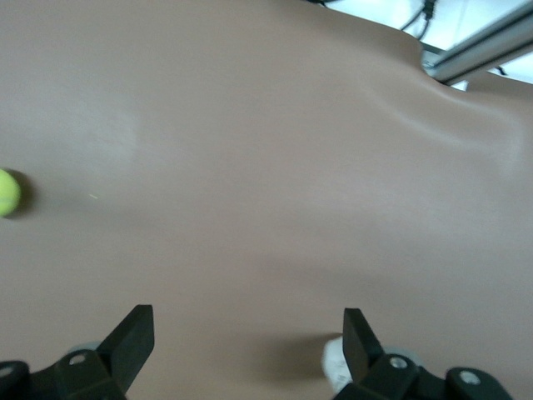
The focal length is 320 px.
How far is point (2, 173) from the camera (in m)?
0.409
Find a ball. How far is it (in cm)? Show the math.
Pixel: (7, 192)
Edge pixels: (10, 175), (10, 213)
Size in pixels = 213 - 175 = 38 px
Physical size: about 5.2 cm
Depth = focal length * physical size / size in pixels = 320 * 5.2 / 38 = 43.8 cm
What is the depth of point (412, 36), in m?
0.490
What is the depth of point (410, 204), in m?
0.509
